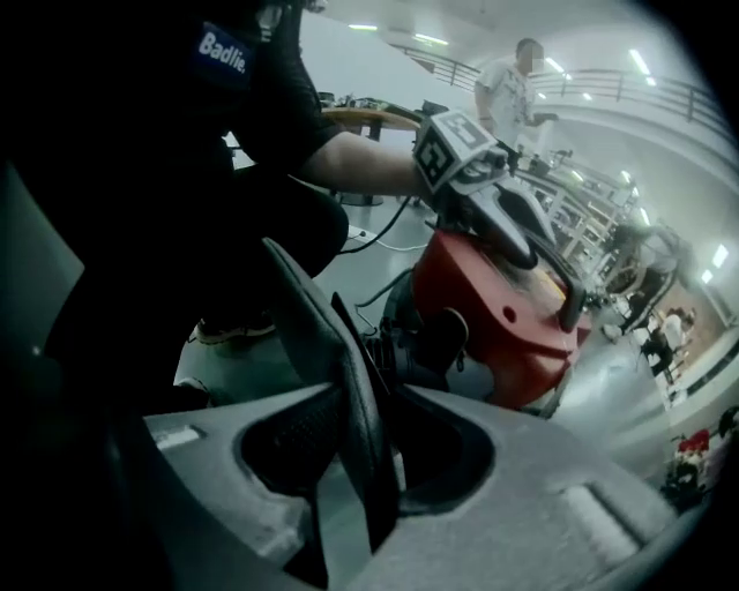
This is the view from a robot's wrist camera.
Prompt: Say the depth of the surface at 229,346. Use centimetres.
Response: Approximately 44.6 centimetres.

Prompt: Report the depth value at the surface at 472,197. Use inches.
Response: Roughly 6.1 inches.

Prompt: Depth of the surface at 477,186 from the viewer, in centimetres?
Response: I'd say 15.7 centimetres.

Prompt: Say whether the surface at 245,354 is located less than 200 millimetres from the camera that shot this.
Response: Nope.

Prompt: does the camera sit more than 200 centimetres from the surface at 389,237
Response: Nope.

